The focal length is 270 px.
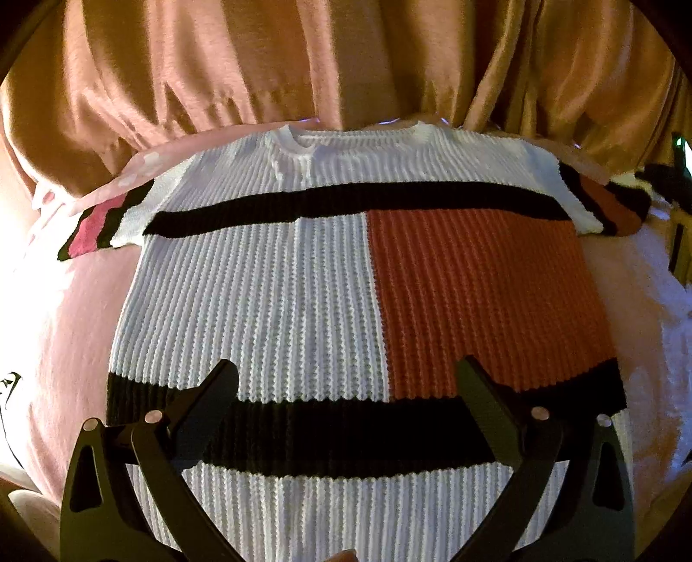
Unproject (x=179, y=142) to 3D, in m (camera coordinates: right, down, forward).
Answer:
(-0.320, -0.271, 0.396)

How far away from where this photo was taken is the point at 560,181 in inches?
10.61

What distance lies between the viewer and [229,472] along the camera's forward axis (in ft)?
0.390

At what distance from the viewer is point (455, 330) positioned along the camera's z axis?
165 millimetres

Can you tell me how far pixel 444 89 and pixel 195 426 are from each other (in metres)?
0.496

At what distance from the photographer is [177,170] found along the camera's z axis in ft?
1.044

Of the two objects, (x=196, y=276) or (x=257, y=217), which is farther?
(x=257, y=217)

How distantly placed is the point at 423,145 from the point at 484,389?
0.325 m

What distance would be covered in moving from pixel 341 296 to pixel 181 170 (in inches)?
12.47

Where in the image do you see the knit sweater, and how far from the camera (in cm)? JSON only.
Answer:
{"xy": [303, 294], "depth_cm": 18.7}

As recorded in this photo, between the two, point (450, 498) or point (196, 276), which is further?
point (196, 276)

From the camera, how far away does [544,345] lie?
0.498 ft

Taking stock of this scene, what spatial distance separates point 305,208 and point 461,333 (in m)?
0.171

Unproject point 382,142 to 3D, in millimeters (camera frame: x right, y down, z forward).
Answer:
(53, -191, 329)

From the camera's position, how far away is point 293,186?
263 millimetres

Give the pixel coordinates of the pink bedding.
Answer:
(69, 329)

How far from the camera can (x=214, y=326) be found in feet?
0.576

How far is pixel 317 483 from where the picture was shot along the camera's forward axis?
0.385ft

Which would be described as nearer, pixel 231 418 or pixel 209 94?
pixel 231 418
